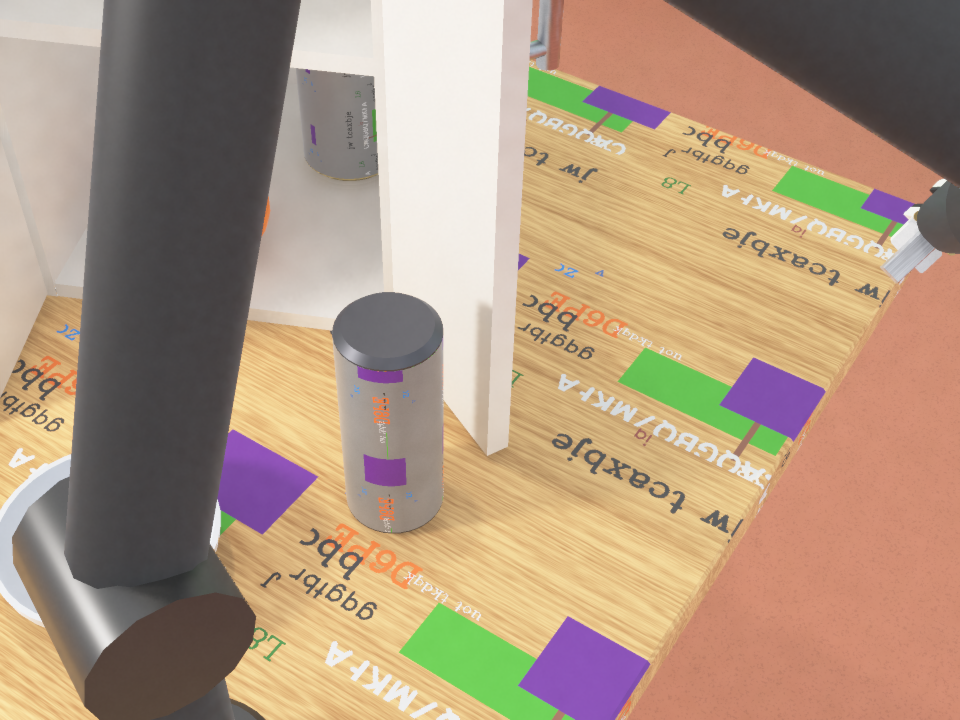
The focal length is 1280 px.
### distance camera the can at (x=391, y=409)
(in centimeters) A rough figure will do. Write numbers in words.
Sixty-one centimetres.

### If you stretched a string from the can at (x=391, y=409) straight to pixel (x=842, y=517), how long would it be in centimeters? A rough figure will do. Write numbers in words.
One hundred twenty-one centimetres.

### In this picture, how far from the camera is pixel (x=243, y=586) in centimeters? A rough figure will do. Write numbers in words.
Sixty-six centimetres.

